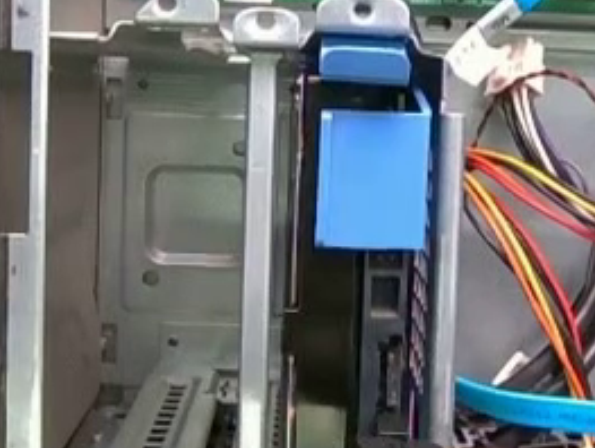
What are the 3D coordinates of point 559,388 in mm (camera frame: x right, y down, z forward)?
(76, 47, 262)

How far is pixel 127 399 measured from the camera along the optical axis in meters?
0.326

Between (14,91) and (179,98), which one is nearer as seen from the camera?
(14,91)

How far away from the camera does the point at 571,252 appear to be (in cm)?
32.7

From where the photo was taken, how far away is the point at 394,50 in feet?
0.522

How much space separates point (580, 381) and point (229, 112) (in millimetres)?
148

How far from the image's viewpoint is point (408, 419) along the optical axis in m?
0.183

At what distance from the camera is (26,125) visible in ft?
0.522

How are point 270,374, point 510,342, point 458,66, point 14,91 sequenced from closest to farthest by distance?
point 14,91, point 270,374, point 458,66, point 510,342

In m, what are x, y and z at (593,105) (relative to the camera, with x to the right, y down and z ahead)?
(0.107, -0.043, 0.314)

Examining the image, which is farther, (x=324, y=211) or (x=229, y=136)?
(x=229, y=136)

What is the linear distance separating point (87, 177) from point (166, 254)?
4.3cm

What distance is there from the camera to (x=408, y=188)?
0.168m

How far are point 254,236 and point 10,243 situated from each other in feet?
0.144

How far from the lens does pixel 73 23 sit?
0.274 meters

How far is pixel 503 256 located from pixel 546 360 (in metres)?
0.033

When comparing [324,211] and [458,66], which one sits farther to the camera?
[458,66]

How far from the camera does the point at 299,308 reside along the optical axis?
0.177m

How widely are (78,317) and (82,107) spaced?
67 mm

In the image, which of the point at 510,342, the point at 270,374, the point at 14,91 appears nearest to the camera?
the point at 14,91

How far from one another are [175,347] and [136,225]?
0.152 ft

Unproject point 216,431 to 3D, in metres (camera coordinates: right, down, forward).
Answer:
(-0.024, 0.061, 0.278)

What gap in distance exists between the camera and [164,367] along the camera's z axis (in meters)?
0.329
